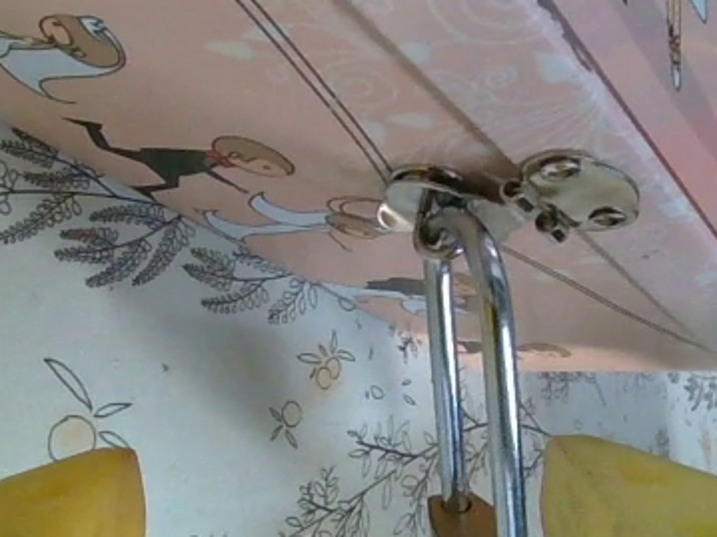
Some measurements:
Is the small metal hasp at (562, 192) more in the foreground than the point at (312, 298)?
Yes.

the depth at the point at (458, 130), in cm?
9.7 centimeters.

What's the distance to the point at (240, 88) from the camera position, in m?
0.097 meters.

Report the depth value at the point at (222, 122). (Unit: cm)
10.7 centimeters.

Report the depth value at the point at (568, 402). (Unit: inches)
11.1 inches.

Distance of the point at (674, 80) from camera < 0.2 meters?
Yes.

